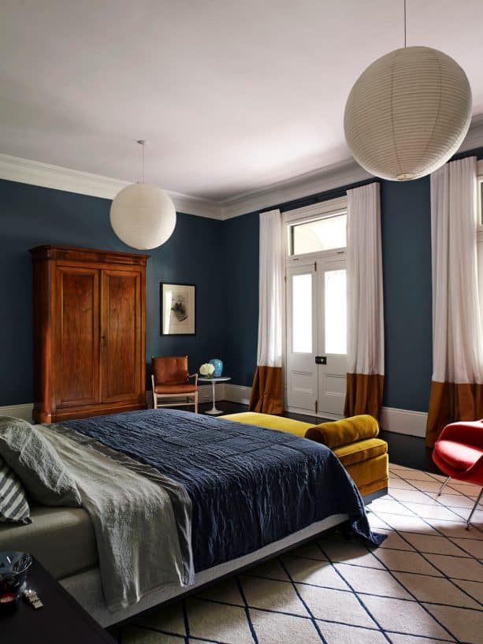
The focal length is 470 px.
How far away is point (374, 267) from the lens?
532 cm

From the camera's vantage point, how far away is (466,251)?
4480 mm

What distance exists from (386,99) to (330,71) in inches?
76.3

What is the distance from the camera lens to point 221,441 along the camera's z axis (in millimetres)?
2758

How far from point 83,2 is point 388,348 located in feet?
13.8

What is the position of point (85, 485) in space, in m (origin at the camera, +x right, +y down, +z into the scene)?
(-0.67, 0.71, 2.03)

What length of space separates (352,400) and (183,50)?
3962 millimetres

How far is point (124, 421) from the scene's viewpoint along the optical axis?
3348mm

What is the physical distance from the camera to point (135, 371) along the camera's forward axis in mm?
5773

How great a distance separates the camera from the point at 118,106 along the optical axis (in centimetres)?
412

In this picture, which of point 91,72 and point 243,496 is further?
point 91,72

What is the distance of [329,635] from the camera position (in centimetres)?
187

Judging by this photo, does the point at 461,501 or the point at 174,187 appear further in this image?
the point at 174,187

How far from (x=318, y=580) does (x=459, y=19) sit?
3469 mm

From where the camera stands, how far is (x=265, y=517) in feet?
7.28

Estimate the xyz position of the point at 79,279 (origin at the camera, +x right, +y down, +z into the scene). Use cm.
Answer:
(-184, -48, 530)

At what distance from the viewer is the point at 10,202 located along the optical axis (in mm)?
5477

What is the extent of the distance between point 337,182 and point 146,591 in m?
5.11

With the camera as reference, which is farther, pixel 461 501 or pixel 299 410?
pixel 299 410

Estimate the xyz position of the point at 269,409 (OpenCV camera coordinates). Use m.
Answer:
(0.39, 1.20, 6.43)

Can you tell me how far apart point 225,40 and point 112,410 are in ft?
13.2

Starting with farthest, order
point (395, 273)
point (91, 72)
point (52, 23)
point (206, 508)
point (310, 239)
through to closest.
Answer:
point (310, 239) → point (395, 273) → point (91, 72) → point (52, 23) → point (206, 508)

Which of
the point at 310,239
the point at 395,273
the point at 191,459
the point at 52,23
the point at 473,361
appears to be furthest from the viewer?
the point at 310,239
